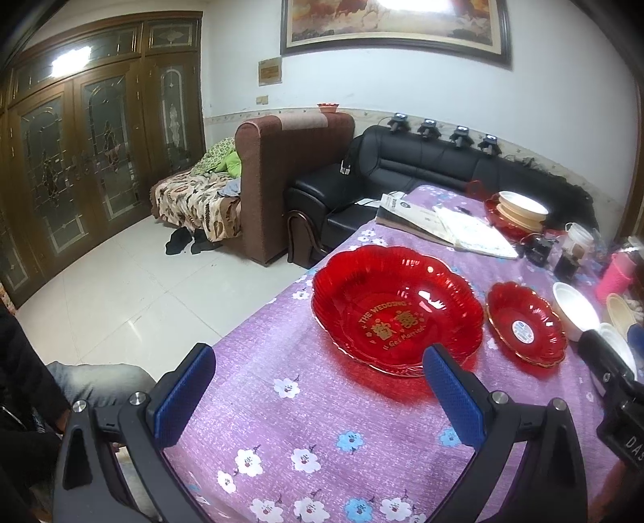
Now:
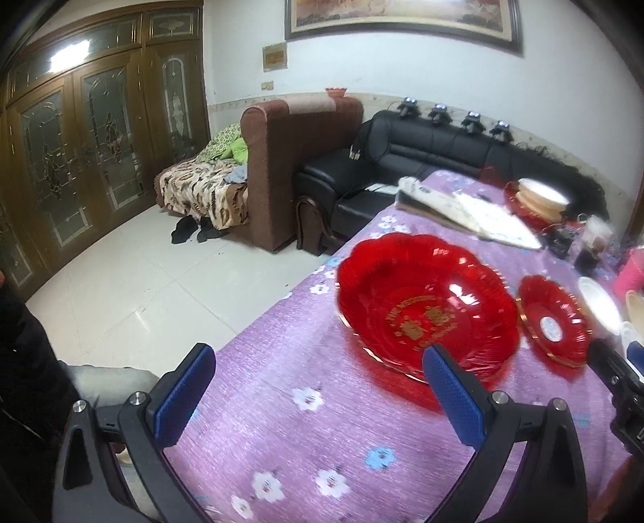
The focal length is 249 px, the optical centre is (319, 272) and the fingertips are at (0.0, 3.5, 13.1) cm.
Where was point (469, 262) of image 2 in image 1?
[438, 271]
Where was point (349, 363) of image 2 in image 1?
[325, 359]
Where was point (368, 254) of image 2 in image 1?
[344, 264]
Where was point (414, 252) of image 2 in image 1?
[388, 262]
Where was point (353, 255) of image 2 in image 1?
[329, 265]
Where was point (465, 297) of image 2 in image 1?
[434, 302]
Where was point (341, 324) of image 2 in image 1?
[318, 325]
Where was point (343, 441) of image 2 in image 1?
[317, 425]
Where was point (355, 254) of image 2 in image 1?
[331, 264]
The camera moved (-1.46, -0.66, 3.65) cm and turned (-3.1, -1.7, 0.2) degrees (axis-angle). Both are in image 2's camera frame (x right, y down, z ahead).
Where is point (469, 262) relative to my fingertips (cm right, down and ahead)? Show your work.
Same point in image 1: (438, 271)
Lens distortion: too large to triangulate
Depth ≈ 25.9 cm
Right of the camera ≈ 18.1 cm
Down from the camera ≈ -1.1 cm
Offset = (right, down, depth) - fingertips = (18.1, -1.1, 25.9) - (0.0, 3.5, 13.1) = (18.1, -4.6, 12.8) cm
Between the fingers? no
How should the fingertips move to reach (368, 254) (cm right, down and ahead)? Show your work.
Same point in image 1: (344, 264)
Lens distortion: too large to triangulate
Depth ≈ 27.5 cm
Right of the camera ≈ 5.6 cm
Down from the camera ≈ -2.0 cm
Offset = (right, down, depth) - fingertips = (5.6, -2.0, 27.5) - (0.0, 3.5, 13.1) = (5.6, -5.5, 14.4) cm
Between the fingers? no
